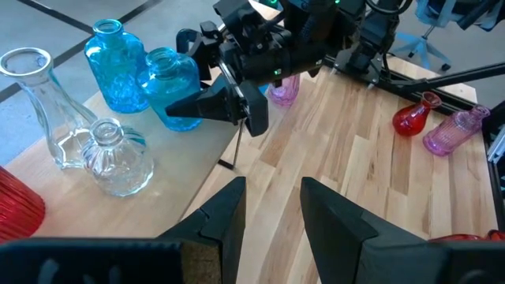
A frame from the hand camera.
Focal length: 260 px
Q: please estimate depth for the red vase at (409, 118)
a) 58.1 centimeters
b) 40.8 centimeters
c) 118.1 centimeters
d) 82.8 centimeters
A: a)
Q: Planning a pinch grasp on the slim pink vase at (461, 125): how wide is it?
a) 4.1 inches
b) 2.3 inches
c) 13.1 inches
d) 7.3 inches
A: b)
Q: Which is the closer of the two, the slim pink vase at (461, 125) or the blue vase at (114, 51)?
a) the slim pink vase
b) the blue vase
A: b)
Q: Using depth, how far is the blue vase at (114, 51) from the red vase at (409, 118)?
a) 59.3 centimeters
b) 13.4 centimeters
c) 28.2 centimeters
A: a)
